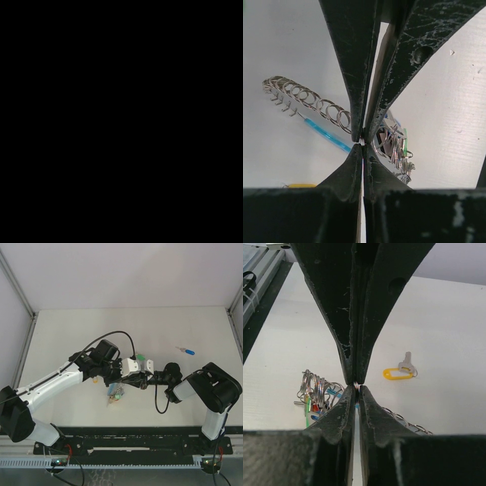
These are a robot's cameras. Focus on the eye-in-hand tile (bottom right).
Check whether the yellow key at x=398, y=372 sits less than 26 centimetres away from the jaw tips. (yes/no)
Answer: Yes.
